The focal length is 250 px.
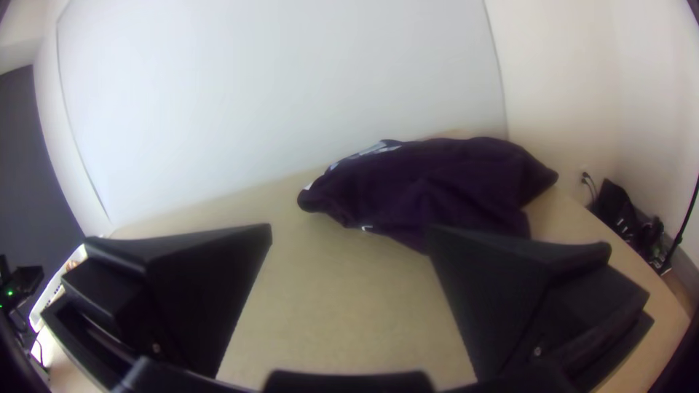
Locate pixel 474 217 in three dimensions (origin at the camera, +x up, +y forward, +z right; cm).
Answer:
(-4.5, 19.9, 11.0)

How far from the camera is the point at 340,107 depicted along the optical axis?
68.9cm

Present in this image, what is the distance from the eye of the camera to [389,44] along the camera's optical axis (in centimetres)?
62.8

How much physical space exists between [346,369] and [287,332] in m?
0.074

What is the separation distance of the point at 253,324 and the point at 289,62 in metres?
0.619

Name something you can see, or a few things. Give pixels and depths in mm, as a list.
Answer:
- shirt (437, 183): 223 mm

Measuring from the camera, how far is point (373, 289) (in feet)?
0.739

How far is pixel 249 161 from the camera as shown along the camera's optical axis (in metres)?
0.731

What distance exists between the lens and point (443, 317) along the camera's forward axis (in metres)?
0.171

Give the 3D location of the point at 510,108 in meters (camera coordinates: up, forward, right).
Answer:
(0.195, 0.698, 0.538)

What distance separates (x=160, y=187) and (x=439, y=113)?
3.344 ft

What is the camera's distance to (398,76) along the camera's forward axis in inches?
26.15

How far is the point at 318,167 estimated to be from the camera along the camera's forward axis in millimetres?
752

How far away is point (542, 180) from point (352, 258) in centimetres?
25.7

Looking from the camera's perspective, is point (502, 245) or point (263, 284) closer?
point (502, 245)

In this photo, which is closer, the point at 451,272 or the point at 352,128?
the point at 451,272

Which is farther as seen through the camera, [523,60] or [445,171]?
[523,60]

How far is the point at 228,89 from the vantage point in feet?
2.107
